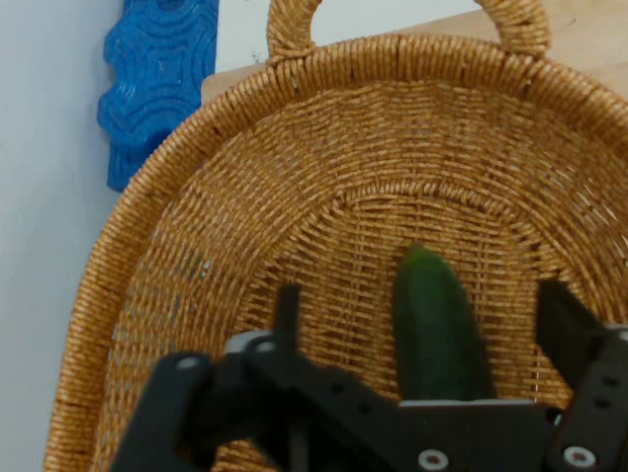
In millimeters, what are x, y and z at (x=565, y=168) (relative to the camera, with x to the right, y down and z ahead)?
(107, -29, 260)

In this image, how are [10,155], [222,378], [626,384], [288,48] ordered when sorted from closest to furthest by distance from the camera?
[626,384]
[222,378]
[288,48]
[10,155]

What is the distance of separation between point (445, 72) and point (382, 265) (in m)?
0.098

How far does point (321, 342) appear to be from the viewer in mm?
303

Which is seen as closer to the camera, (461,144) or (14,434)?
(461,144)

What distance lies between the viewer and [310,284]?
30.9 cm

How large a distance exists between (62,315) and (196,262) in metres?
0.215

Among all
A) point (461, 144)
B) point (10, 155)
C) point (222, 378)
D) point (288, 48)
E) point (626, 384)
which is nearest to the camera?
point (626, 384)

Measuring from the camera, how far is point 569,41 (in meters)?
0.300

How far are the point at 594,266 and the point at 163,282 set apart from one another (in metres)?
0.195

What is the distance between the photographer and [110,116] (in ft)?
1.555

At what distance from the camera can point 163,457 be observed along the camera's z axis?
0.102 m

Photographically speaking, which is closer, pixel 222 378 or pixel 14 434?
pixel 222 378

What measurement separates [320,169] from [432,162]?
0.179 ft

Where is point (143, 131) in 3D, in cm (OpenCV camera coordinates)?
(-12.8, -7.8, 46.0)

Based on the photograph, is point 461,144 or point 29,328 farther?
point 29,328

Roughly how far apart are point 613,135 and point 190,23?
32.9cm

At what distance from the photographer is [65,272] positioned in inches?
18.44

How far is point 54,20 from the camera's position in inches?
17.96

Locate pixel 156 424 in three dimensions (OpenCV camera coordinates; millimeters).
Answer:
(-28, 34, 111)

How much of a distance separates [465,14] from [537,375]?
0.184 m

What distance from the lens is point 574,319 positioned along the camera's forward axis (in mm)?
160

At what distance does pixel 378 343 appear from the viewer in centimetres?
29.4
